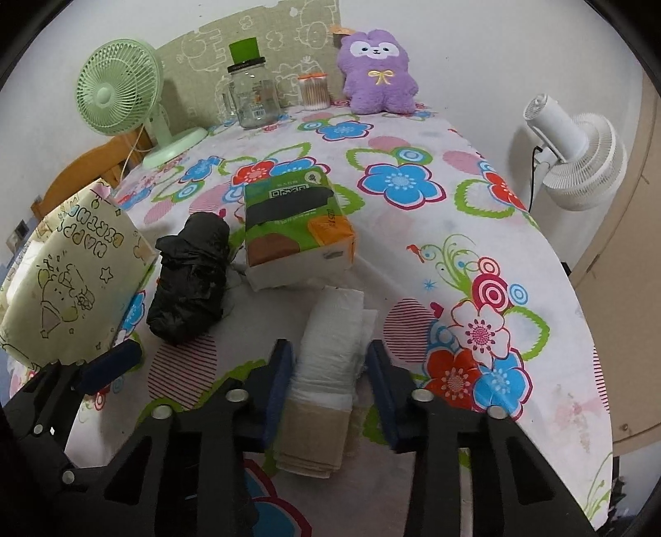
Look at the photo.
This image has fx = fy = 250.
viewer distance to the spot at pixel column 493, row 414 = 62 millimetres
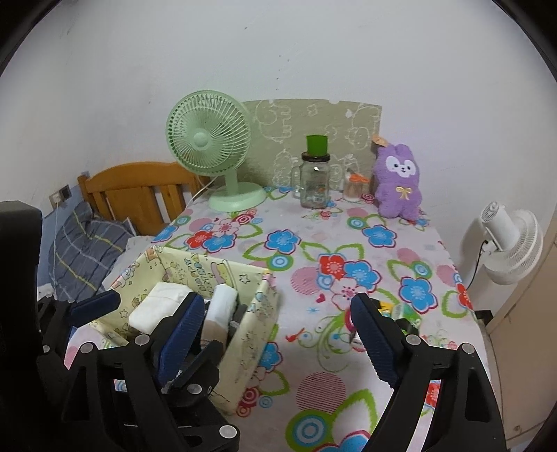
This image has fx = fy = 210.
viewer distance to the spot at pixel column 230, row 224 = 512 millimetres
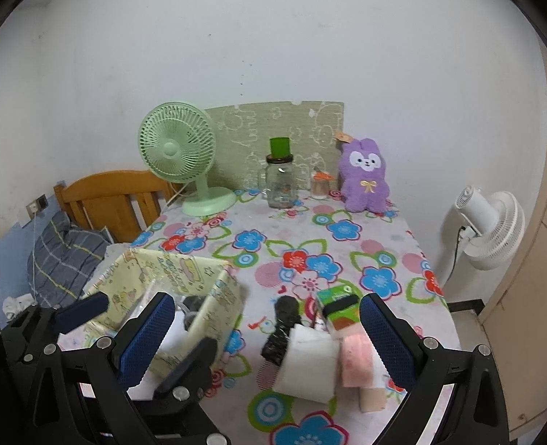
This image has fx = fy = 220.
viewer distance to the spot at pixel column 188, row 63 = 546 millimetres
